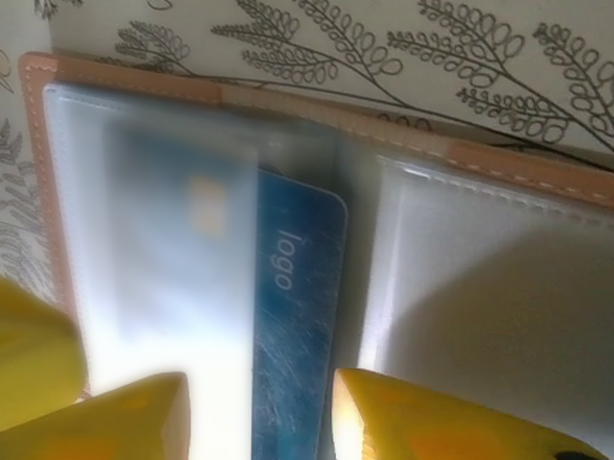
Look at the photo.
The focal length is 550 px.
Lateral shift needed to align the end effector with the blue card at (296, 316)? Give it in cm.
Right 0.7 centimeters
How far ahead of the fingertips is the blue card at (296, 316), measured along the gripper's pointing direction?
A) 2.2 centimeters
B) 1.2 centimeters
B
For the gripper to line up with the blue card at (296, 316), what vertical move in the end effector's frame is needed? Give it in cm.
Up 0.8 centimeters
